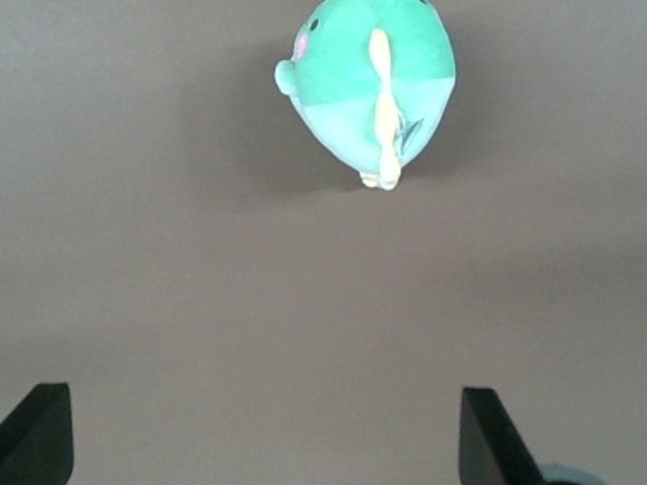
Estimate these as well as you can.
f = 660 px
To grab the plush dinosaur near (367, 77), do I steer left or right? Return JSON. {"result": "right"}
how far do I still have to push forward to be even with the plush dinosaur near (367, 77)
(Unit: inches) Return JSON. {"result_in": 9.6}
